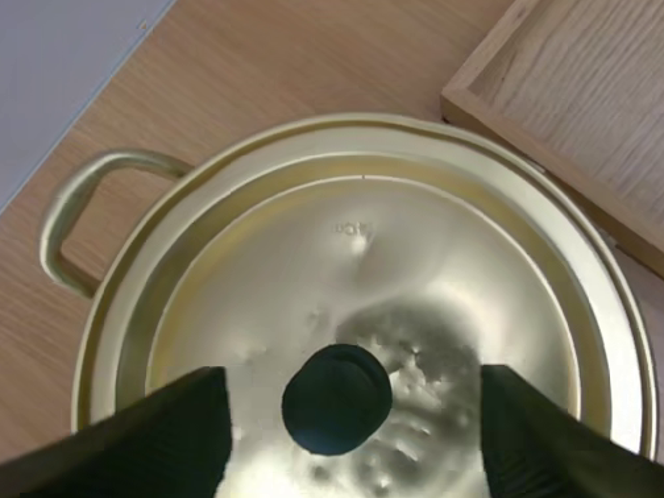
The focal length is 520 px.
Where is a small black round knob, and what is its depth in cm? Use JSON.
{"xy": [336, 399], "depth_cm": 12.2}
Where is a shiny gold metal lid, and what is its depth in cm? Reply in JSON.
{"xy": [374, 248], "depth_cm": 15.7}
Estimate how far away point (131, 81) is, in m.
0.253
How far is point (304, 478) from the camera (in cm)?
14.7
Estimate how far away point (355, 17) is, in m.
0.244
